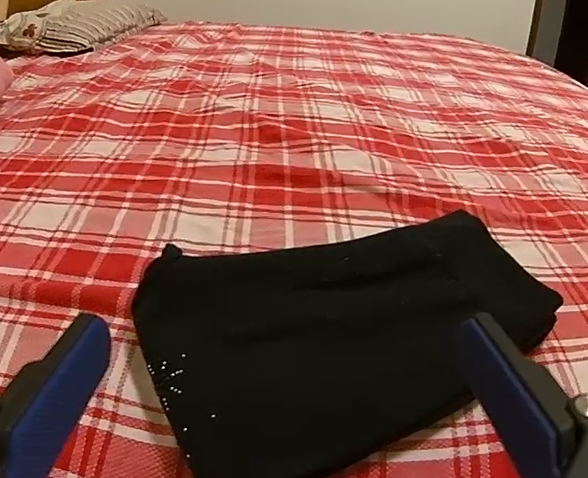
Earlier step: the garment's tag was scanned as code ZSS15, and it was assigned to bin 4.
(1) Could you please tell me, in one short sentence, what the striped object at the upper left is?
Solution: It appears to be a pillow.
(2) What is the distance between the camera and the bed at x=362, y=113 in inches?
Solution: 25.2 in.
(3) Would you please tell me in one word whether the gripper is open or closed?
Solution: Open
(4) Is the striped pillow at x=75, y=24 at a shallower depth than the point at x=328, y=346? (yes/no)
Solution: No.
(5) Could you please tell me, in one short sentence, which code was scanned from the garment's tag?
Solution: The code scanned from the tag was ZSS15.
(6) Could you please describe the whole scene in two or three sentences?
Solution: A folded piece of black fabric with a few small, shiny dots lies on a red and white plaid cover. Two blue and black gripper fingers reach in from the lower left and lower right. In the background, a striped pillow rests at the upper left, near a pale wall.
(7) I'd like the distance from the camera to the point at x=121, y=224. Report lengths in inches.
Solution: 14.4 in.
